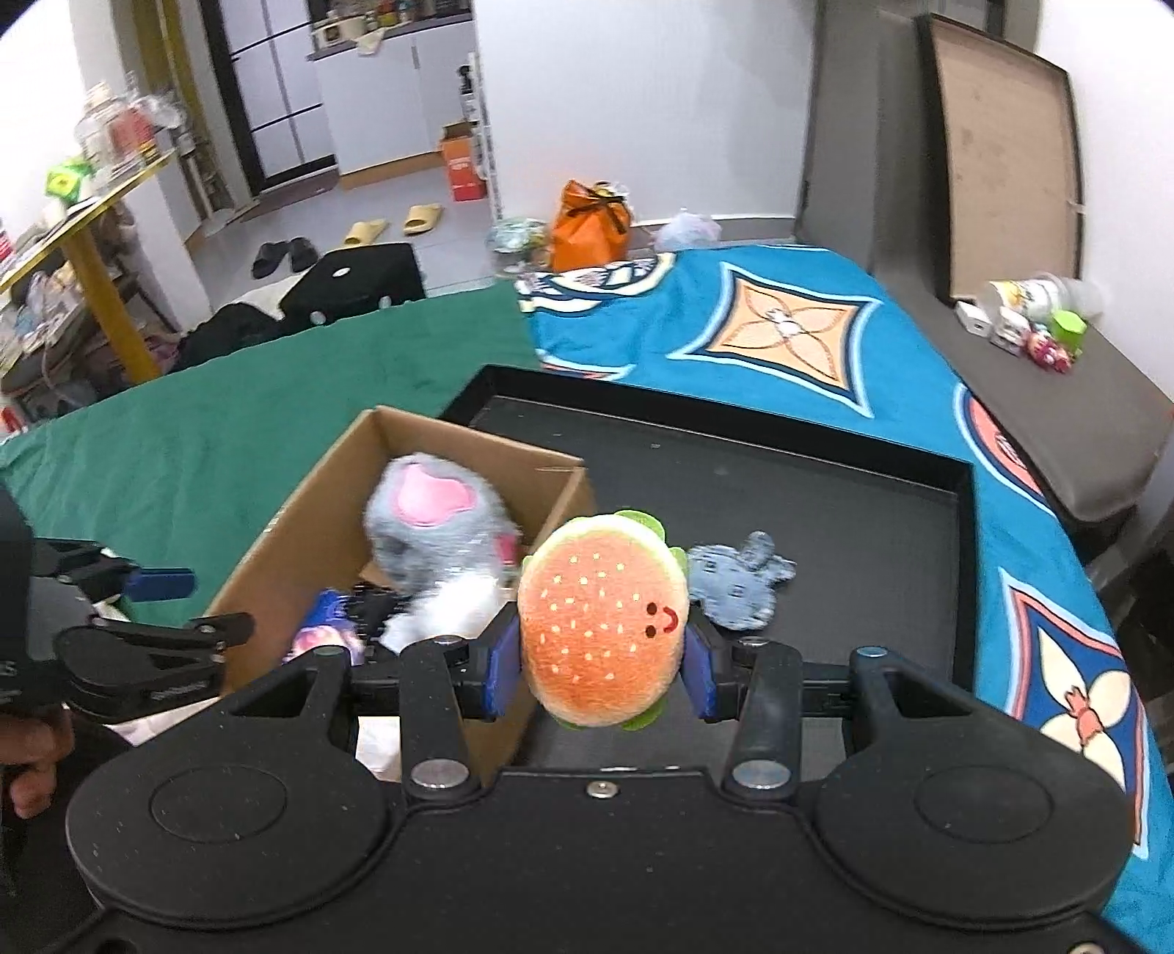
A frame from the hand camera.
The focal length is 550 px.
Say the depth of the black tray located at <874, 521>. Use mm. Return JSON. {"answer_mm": 354}
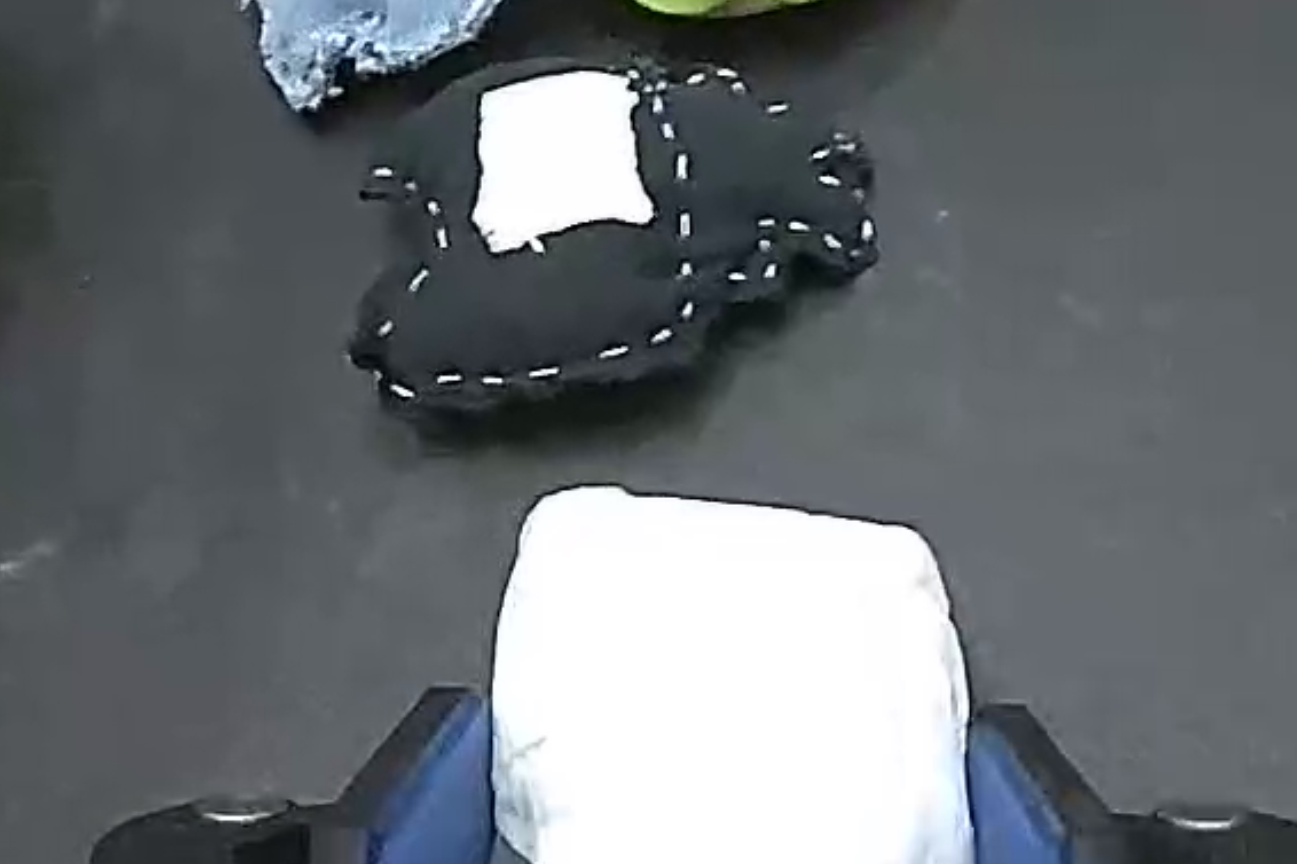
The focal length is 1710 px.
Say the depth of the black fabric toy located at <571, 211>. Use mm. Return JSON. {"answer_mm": 208}
